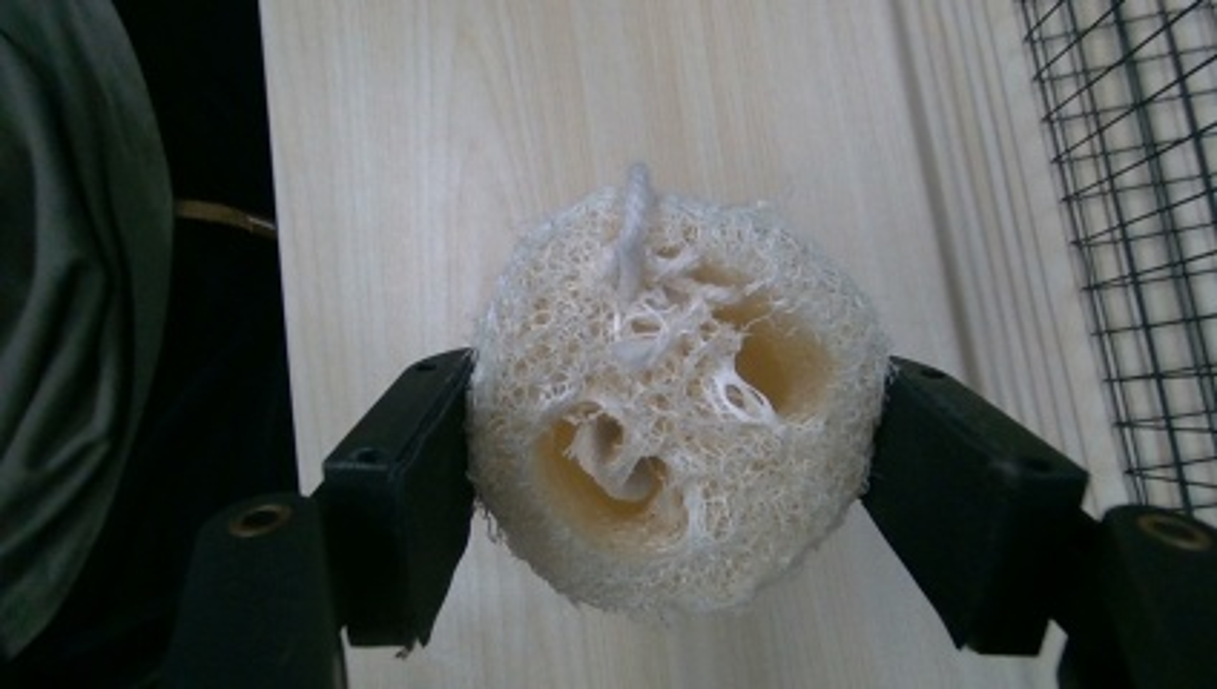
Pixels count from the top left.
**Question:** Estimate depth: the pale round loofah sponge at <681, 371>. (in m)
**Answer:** 0.082

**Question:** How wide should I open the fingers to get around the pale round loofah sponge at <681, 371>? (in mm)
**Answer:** 55

